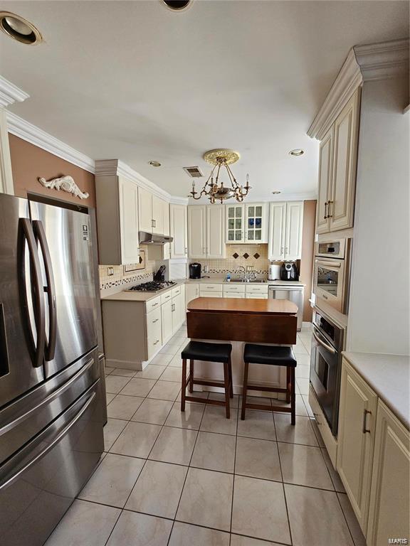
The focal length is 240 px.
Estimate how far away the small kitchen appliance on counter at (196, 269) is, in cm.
521.9
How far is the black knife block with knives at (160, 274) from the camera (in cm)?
475.4
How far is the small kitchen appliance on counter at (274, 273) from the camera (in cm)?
492.2
